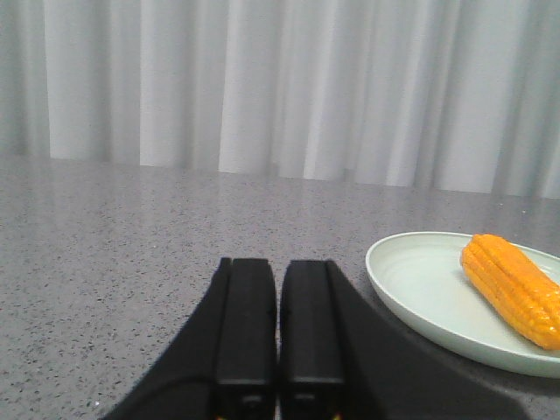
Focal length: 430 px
Input: Check whether the distance from the camera to the plate located at (420, 284) is below 86 centimetres.
(A) No
(B) Yes
Output: (B) Yes
Input: How far is point (115, 278) from where the picture was taken?
(A) 35.3 centimetres
(B) 73.1 centimetres
Output: (A) 35.3 centimetres
Input: Camera-to-point (385, 185) range?
(A) 42.3 centimetres
(B) 24.3 centimetres
(C) 13.9 centimetres
(D) 73.6 centimetres
Output: (D) 73.6 centimetres
